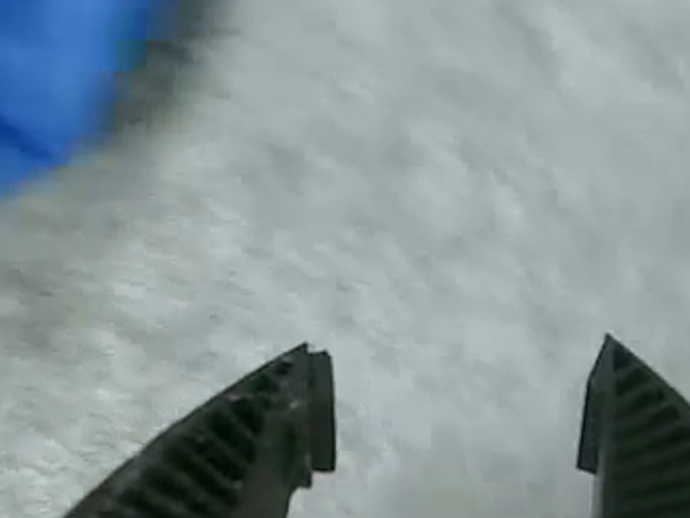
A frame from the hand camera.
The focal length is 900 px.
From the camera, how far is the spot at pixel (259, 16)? Looks like 217 mm.
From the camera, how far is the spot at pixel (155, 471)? Looks like 106 mm.
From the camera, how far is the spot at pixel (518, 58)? Looks like 221 mm.
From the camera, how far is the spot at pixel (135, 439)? Looks like 259 mm.
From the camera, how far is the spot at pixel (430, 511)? Looks like 268 mm.
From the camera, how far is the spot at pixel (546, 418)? Looks like 257 mm.
